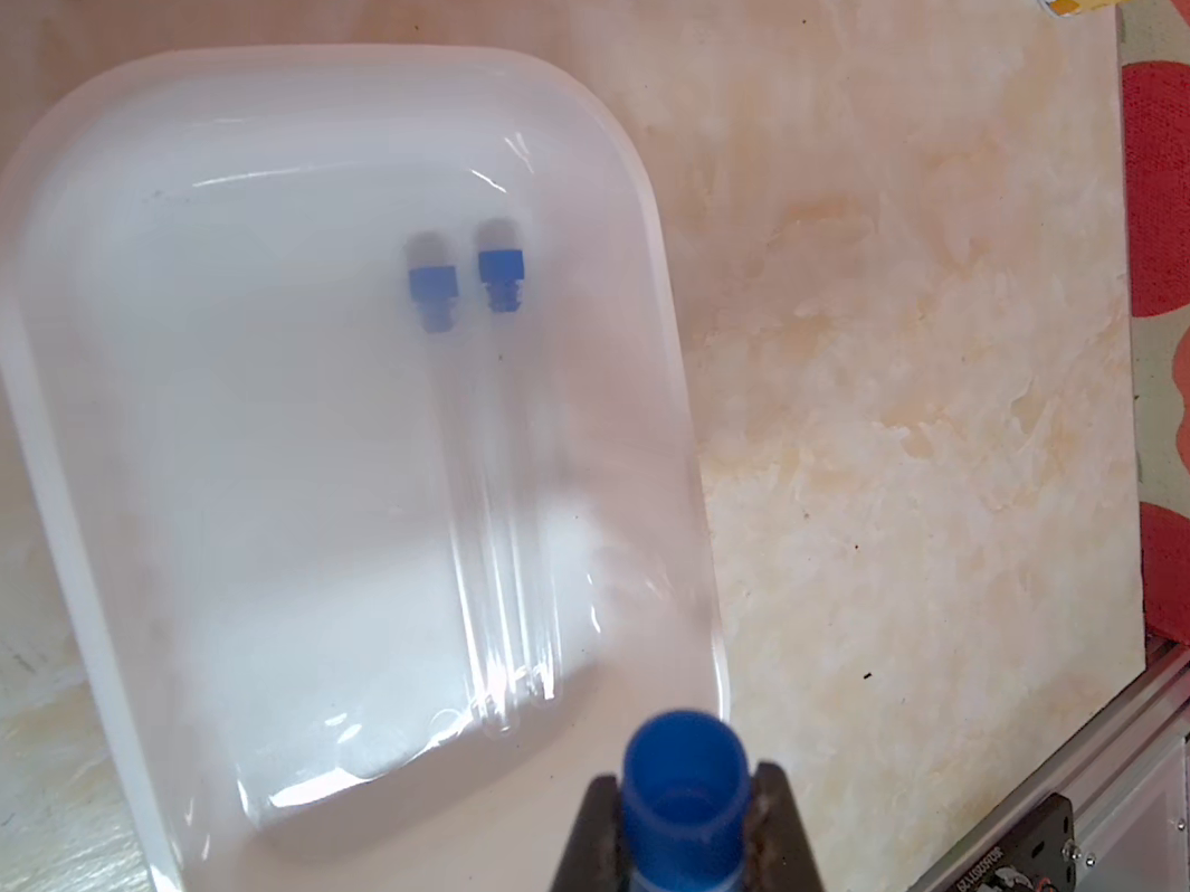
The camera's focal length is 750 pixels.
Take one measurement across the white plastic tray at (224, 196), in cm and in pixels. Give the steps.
Physical size ≈ 16.2 cm
Opposite edges: (71, 614), (693, 445)
Size in pixels = sqrt((693 - 71)^2 + (614 - 445)^2) = 645 px
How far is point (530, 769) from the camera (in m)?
0.282
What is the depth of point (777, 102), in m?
0.348
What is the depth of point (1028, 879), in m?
0.477
